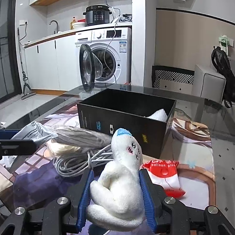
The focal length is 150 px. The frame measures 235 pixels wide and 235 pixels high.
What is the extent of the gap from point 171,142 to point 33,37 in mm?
2700

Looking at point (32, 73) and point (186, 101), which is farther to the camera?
point (32, 73)

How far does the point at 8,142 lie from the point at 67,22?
250.0 centimetres

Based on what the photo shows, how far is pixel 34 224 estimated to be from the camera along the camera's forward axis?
2.12 inches

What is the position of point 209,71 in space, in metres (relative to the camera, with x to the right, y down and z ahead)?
(0.742, -0.399, 0.982)

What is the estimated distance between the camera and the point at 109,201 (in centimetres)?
7.9

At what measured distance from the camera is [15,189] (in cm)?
17.5

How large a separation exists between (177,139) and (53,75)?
2008 mm

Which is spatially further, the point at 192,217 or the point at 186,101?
the point at 186,101

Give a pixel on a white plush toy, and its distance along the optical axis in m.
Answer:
[120, 182], 0.090 m

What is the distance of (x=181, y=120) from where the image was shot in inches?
14.81

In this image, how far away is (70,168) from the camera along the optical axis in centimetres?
20.5

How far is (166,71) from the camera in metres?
1.709

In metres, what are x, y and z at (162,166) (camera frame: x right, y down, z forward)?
(0.066, 0.071, 0.199)

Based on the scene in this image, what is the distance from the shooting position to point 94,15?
1286 millimetres

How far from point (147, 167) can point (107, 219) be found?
5.62 inches

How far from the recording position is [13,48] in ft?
5.573

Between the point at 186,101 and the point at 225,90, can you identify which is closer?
the point at 186,101
